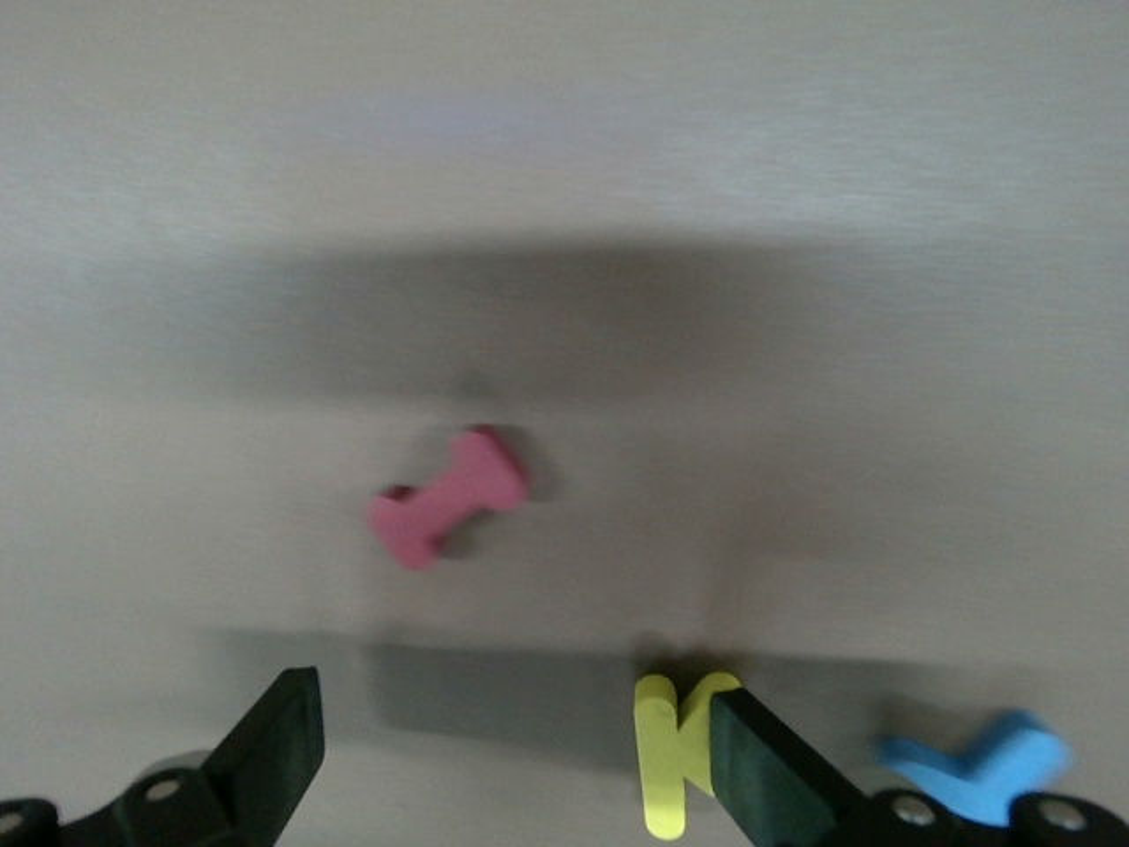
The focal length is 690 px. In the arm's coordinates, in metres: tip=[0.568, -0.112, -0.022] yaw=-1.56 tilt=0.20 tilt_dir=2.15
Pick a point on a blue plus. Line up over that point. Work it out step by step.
Blue plus: at (1016, 757)
Going straight down, the gripper lands at: (523, 674)
Gap right in the image ≈ 0.099 m
Gap up in the image ≈ 0.006 m, after correcting for the viewing angle (in raw pixels, the point is below the landing spot)
Image right, in the arm's axes = (cos(yaw), sin(yaw)) = (cos(-1.56), sin(-1.56)) = (0.011, -1.000)
Image up, in the arm's axes = (-sin(yaw), cos(yaw)) = (1.000, 0.011)
Move = gap right * image right + gap up * image up = 0.099 * (0.011, -1.000) + 0.006 * (1.000, 0.011) = (0.007, -0.099) m
New position = tip + move = (0.568, -0.112) + (0.007, -0.099) = (0.575, -0.211) m
Distance to move = sqrt(0.007^2 + (-0.099)^2) = 0.099 m
Already lined up (within 0.02 m)? 0.099 >= 0.02, so no
